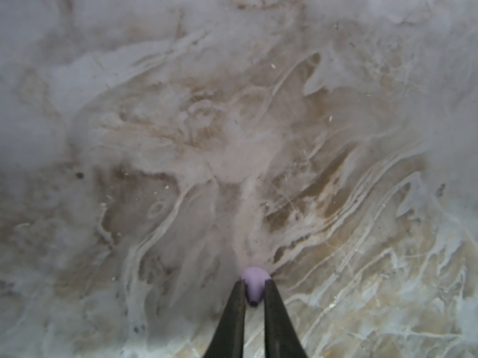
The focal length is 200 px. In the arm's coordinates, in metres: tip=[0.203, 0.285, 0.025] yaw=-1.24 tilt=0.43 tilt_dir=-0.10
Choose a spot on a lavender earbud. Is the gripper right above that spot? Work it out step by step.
Lavender earbud: at (254, 287)
Where the gripper would land: (248, 276)
Gap right in the image ≈ 0.003 m
Gap up in the image ≈ -0.006 m
Image right, in the arm's axes = (cos(yaw), sin(yaw)) = (cos(-1.24), sin(-1.24)) = (0.325, -0.946)
Image up, in the arm's axes = (-sin(yaw), cos(yaw)) = (0.946, 0.325)
Move = gap right × image right + gap up × image up = 0.003 × (0.325, -0.946) + (-0.006) × (0.946, 0.325) = (-0.005, -0.005) m
Target = tip + move = (0.203, 0.285) + (-0.005, -0.005) = (0.198, 0.280) m
Length of the move = √((-0.005)² + (-0.005)²) = 0.007 m
Lined up (within 0.02 m)? 0.007 < 0.02, so yes
